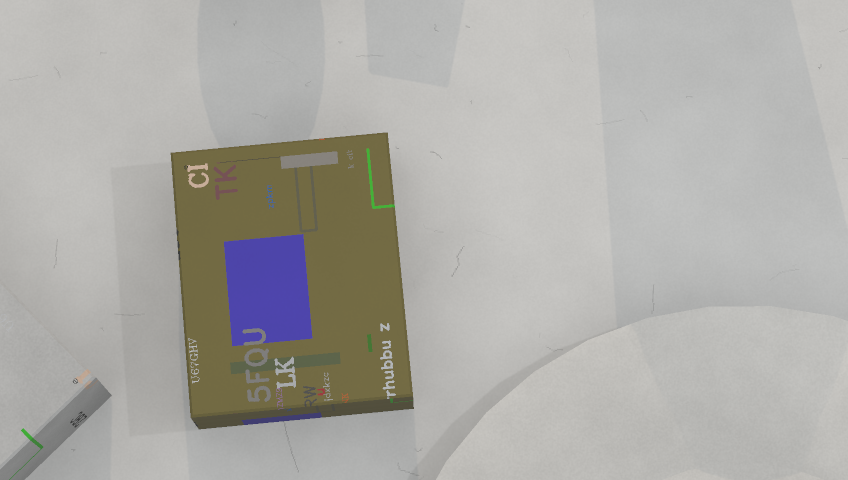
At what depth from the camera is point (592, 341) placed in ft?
2.523

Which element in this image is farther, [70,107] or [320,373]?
[70,107]

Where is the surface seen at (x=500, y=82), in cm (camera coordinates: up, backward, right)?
(5.4, -80.6, 2.6)

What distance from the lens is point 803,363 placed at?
770 mm

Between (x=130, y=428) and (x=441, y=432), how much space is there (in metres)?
0.103

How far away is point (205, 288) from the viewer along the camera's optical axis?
2.499 feet

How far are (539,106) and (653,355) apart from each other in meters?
0.097

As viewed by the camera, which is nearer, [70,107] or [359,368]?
[359,368]

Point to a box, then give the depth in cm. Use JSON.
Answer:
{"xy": [291, 281], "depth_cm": 76.2}

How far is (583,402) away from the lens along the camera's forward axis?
76.8 cm

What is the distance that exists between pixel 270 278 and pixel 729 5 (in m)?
0.187

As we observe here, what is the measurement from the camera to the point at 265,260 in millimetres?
763

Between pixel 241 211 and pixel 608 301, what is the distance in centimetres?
12.7

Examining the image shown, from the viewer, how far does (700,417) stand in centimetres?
77.1

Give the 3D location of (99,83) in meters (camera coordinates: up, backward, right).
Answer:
(0.053, -0.806, -0.111)

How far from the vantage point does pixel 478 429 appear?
76.3 centimetres

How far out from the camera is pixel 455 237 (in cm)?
79.4
